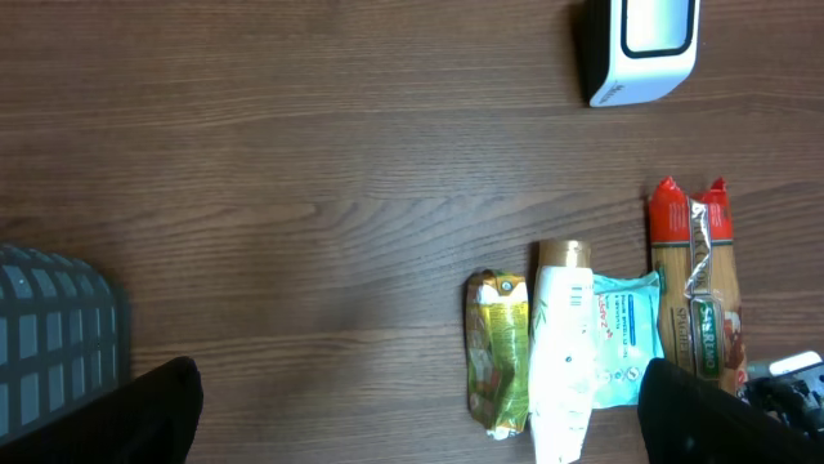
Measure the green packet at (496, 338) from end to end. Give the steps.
Real span ≈ 14.3 cm
Opposite edges: (496, 271), (496, 438)
Apparent span = 438 - 271 = 167 px
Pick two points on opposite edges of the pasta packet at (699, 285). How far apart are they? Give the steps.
Real span ≈ 6.9 cm
Opposite edges: (662, 289), (737, 282)
Apparent span = √((737 - 662)² + (289 - 282)²) = 75 px
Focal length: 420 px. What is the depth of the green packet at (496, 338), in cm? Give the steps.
Distance from the camera = focal length · real span / apparent span = 420 · 14.3 / 167 = 36.0 cm
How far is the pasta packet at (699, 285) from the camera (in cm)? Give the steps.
Distance from the camera = focal length · real span / apparent span = 420 · 6.9 / 75 = 38.6 cm
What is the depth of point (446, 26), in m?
0.436
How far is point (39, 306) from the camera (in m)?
0.250
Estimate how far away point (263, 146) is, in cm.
40.5
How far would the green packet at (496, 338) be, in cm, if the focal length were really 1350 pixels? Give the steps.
Distance from the camera = focal length · real span / apparent span = 1350 · 14.3 / 167 = 115.6 cm
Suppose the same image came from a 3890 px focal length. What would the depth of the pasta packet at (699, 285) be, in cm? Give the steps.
Distance from the camera = focal length · real span / apparent span = 3890 · 6.9 / 75 = 357.9 cm
